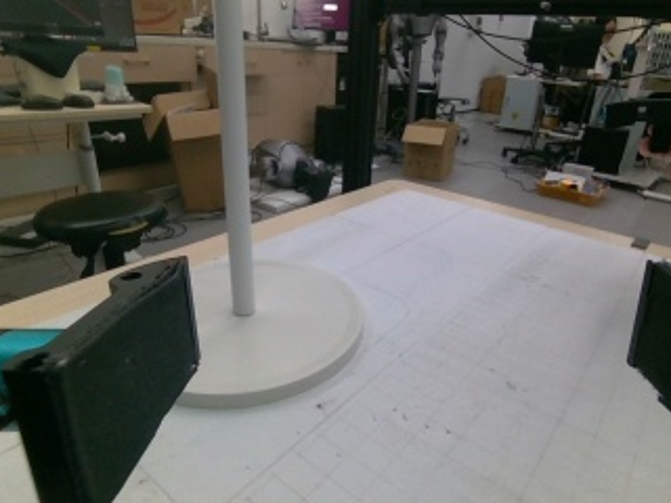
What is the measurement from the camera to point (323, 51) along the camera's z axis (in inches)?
132.53

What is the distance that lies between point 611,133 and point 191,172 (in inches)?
113.61

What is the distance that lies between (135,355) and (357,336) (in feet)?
1.04

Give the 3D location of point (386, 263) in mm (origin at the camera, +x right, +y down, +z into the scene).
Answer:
(60, 13, 527)

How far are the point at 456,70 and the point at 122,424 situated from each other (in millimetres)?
5479

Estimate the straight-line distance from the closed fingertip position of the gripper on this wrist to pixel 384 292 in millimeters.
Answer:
356

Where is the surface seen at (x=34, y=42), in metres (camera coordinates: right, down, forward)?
(-0.974, -0.679, 1.542)

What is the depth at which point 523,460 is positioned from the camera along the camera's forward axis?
0.908ft

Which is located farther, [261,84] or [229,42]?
[261,84]

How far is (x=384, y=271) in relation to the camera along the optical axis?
508mm

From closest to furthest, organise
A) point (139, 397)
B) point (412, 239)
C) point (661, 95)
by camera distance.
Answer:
point (139, 397), point (661, 95), point (412, 239)

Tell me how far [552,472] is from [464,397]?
76 mm

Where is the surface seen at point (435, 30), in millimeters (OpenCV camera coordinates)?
(809, -1789, 3618)

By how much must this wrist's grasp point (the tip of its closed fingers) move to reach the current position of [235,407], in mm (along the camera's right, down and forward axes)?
(-85, 99, 203)

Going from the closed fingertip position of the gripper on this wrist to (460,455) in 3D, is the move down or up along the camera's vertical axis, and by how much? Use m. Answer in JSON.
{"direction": "down", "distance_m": 0.121}

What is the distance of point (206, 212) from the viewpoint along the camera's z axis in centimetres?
246.7

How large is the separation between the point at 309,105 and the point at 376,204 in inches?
113.65

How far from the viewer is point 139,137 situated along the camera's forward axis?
2.66 m

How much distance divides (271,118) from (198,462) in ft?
10.19

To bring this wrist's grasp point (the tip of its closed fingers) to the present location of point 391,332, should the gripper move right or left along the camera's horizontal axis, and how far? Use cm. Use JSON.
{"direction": "right", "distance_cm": 3.2}

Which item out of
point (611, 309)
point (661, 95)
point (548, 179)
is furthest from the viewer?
point (548, 179)

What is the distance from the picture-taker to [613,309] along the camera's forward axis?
44.3 centimetres

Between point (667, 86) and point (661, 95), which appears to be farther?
point (667, 86)

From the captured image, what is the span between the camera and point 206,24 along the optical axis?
107.38 inches

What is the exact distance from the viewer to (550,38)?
3.34 m

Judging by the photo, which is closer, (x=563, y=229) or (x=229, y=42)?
(x=229, y=42)

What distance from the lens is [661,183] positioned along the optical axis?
3305 mm
